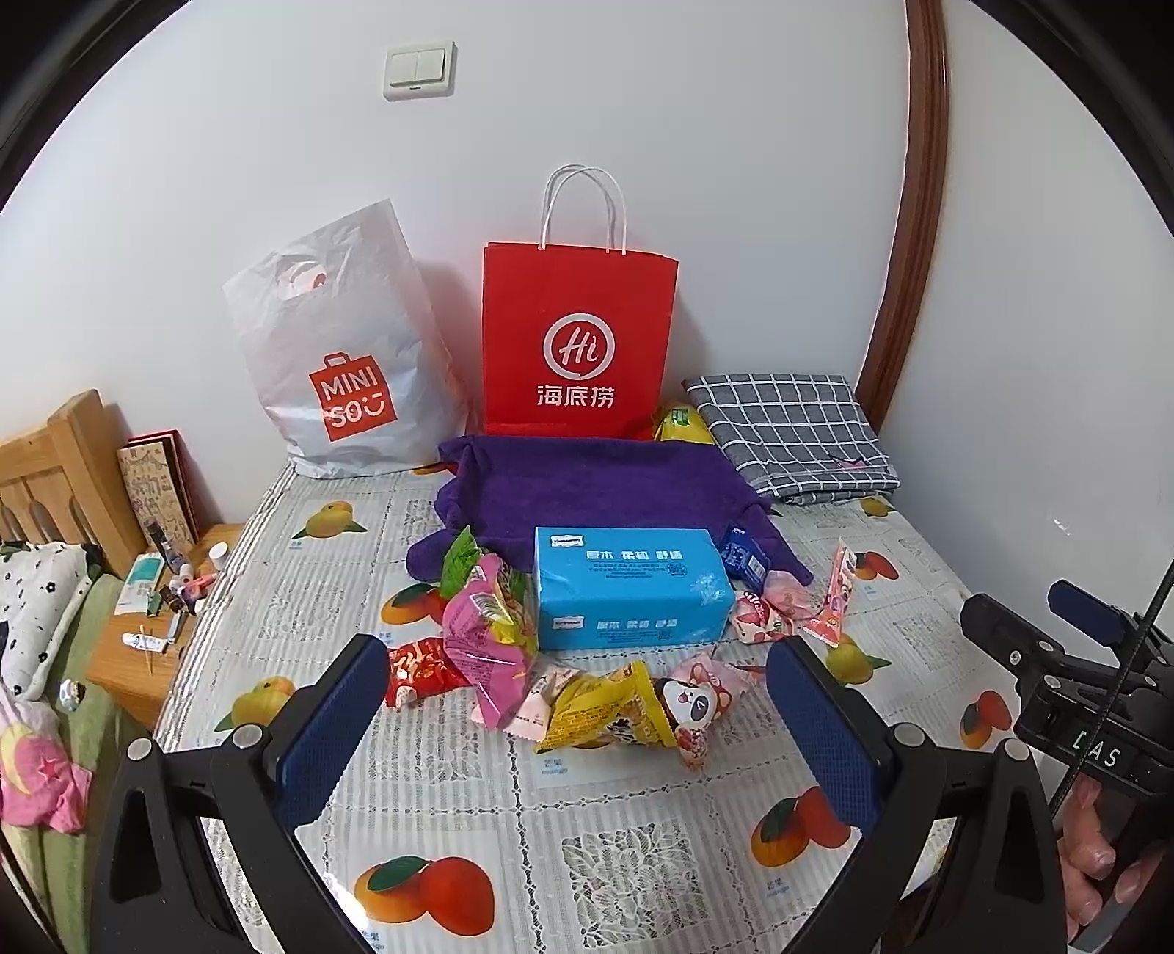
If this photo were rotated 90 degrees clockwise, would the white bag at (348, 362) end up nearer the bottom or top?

Top

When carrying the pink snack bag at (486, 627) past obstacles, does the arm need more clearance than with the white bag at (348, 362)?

No

